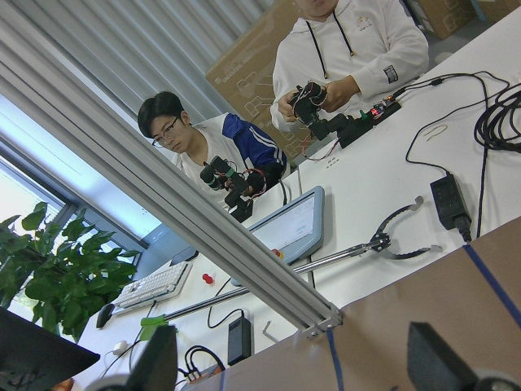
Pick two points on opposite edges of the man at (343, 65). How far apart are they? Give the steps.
True span ≈ 55.0 cm
Endpoints: (275, 65), (426, 65)
Apparent span = 426 − 275 = 151 px
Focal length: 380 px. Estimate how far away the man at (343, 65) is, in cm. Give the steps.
Distance from the camera = focal length × true span ÷ apparent span = 380 × 55.0 ÷ 151 = 138.4 cm
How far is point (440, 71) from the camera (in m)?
1.04
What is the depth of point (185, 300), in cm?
115.3
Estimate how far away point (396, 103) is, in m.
1.06
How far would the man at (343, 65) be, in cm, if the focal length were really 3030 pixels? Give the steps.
Distance from the camera = focal length × true span ÷ apparent span = 3030 × 55.0 ÷ 151 = 1103.6 cm
